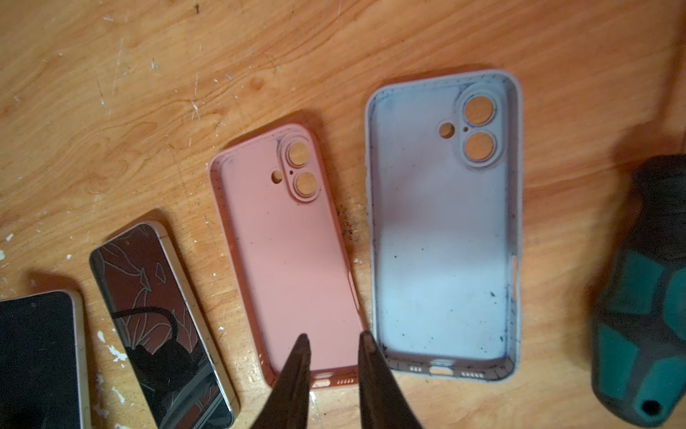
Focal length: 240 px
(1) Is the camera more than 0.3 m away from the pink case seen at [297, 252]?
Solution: No.
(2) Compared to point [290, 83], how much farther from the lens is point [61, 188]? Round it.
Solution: 0.05 m.
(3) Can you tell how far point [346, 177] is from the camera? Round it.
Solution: 0.14 m.
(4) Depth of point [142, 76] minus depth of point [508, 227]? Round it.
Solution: 0.04 m.
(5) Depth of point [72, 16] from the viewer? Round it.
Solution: 0.18 m.
